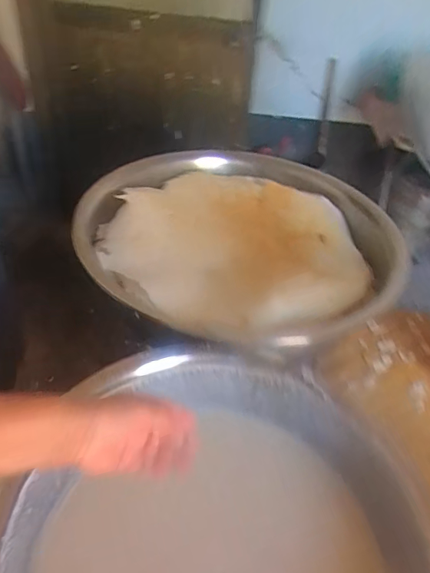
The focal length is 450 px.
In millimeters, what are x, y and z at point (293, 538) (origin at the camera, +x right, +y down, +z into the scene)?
(121, 386, 687)

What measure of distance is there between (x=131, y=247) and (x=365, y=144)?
1.416 m

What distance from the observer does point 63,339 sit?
1658 mm

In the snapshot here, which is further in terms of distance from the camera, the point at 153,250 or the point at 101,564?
the point at 153,250

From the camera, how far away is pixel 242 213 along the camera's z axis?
1096 mm

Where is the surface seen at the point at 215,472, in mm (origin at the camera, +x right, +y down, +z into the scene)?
(1, 313, 752)

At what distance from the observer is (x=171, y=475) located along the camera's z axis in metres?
0.749

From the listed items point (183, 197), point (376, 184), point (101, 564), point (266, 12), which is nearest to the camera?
point (101, 564)

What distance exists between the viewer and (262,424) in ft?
2.517

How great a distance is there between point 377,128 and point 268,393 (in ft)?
4.910

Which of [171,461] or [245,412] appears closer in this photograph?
[171,461]

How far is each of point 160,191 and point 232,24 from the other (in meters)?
0.833

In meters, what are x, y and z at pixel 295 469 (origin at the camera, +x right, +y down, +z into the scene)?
(0.132, 0.302, 0.738)

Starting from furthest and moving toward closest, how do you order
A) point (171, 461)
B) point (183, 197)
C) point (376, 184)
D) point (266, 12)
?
point (376, 184) → point (266, 12) → point (183, 197) → point (171, 461)

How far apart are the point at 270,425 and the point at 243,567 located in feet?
0.696

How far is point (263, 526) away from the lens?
70.7 centimetres

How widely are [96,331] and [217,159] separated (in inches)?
34.28

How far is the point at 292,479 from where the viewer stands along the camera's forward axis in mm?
733

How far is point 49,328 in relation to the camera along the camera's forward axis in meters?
1.652

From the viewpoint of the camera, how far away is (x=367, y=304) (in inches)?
31.76

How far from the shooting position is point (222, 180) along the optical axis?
1.135 m

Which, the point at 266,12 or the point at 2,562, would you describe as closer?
the point at 2,562

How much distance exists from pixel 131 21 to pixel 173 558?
1399 mm
